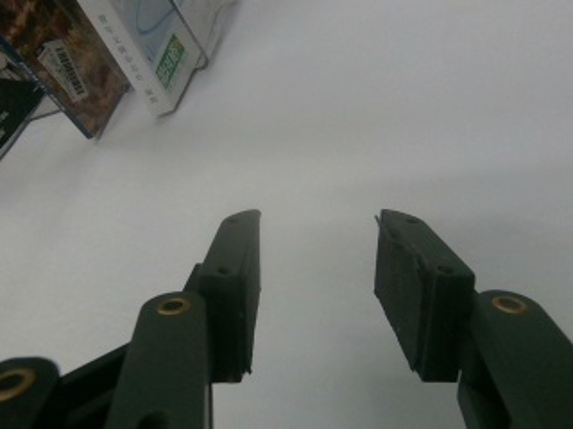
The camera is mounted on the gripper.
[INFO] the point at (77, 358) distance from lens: 18cm.
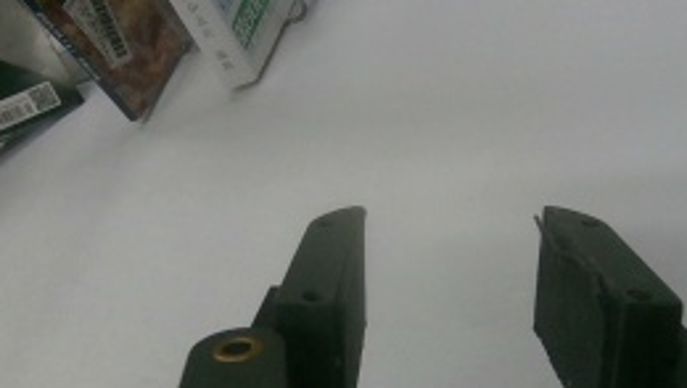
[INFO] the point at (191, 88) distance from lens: 32cm.
